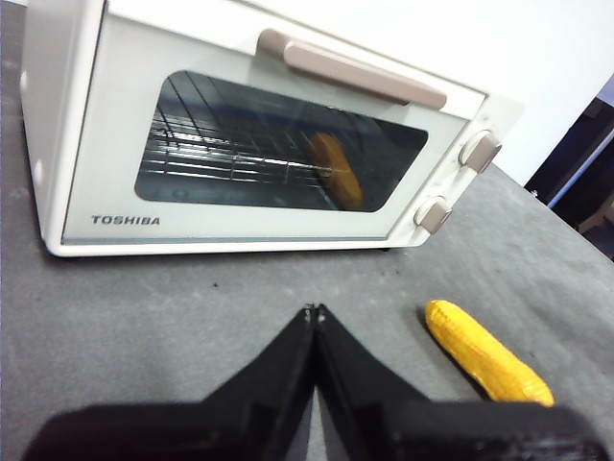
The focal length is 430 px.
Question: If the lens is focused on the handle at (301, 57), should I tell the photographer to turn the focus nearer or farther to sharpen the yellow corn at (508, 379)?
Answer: farther

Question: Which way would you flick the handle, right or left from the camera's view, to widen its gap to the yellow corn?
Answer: left

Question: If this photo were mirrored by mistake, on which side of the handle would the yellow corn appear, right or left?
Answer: left

